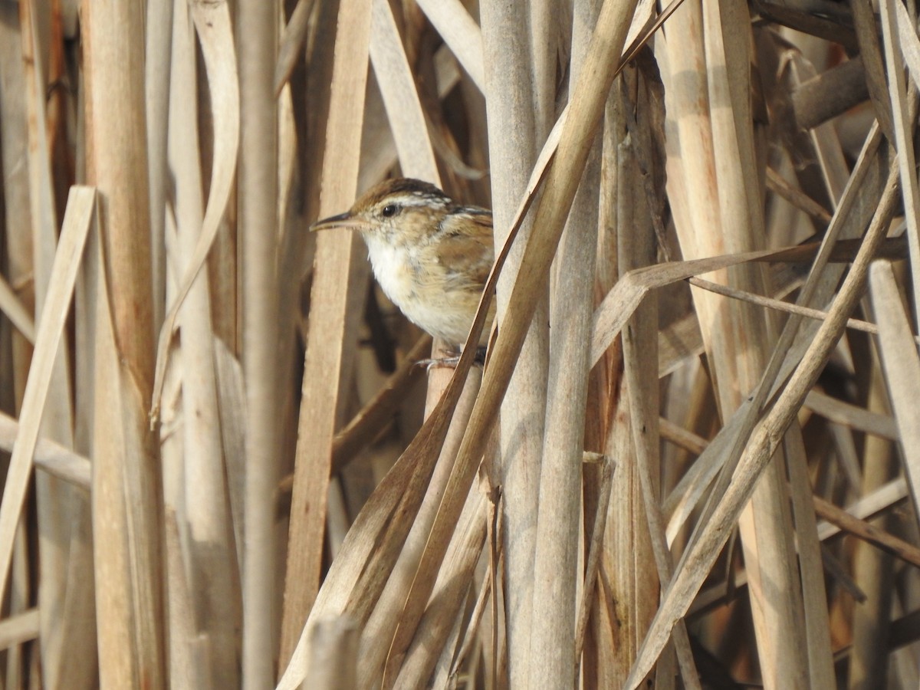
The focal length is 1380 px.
Q1. Find the distance between the marsh wren and the camera.
[A] 83 cm
[B] 34 cm
[C] 53 cm
A1. B

